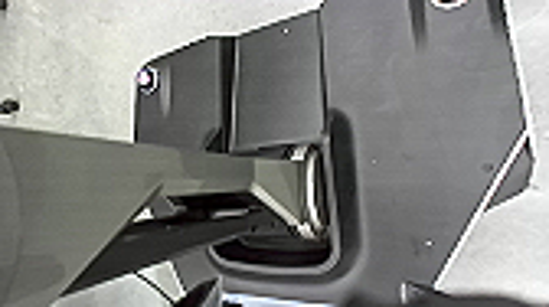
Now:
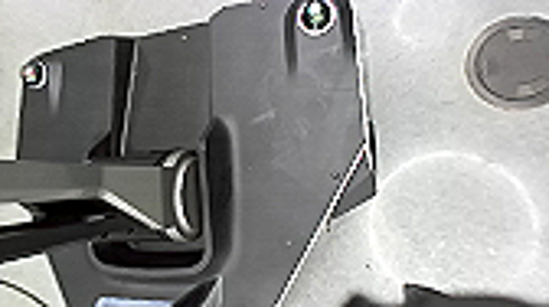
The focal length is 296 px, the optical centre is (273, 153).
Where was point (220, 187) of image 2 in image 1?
[344, 183]
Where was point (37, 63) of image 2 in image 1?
[148, 69]
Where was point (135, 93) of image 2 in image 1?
[240, 90]
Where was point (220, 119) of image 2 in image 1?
[339, 109]
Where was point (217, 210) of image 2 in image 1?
[343, 207]
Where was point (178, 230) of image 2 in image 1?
[309, 226]
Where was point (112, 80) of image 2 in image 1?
[219, 78]
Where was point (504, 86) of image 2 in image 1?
out of view
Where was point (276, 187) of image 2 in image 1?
[410, 182]
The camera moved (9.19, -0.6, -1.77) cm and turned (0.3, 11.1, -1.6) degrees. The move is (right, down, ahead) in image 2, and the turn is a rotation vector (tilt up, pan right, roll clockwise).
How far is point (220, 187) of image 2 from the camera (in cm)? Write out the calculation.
Match in image 1: (344, 183)
Lens distortion: small
Without the rotation = (344, 183) rotated by (-0.3, -11.1, 1.6) degrees = (285, 185)
Shift in x = 285 - 220 = 65 px
Pixels from centre = 285 - 273 = 12 px
Depth = (focal length * move right - pixels from centre * move ahead) / shift = (296 * 9.19 - 12 * (-1.77)) / 65 = (2720.24 - (-21.24)) / 65 = 2741.48 / 65 = 42.2 cm
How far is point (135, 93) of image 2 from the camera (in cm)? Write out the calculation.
Match in image 1: (240, 90)
Lens distortion: small
Without the rotation = (240, 90) rotated by (-0.3, -11.1, 1.6) degrees = (182, 87)
Shift in x = 182 - 135 = 47 px
Pixels from centre = 182 - 273 = -91 px
Depth = (focal length * move right - pixels from centre * move ahead) / shift = (296 * 9.19 - (-91) * (-1.77)) / 47 = (2720.24 - 161.07) / 47 = 2559.17 / 47 = 54.5 cm
